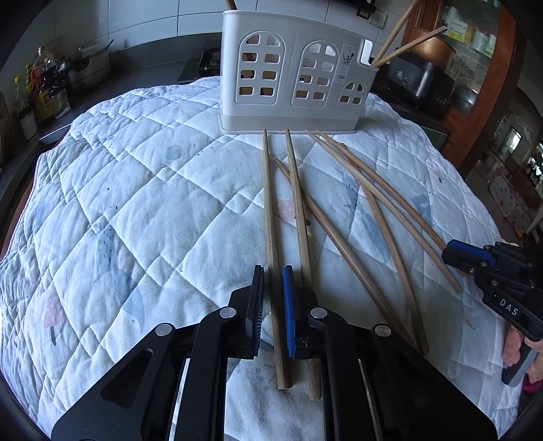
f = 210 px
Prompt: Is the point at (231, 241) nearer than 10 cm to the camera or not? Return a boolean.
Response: False

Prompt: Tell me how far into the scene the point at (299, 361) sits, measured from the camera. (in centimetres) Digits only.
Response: 9.5

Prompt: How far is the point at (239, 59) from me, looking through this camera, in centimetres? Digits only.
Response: 15.6

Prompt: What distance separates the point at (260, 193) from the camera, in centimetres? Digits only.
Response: 17.0

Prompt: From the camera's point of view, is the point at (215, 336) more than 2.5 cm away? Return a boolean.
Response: True

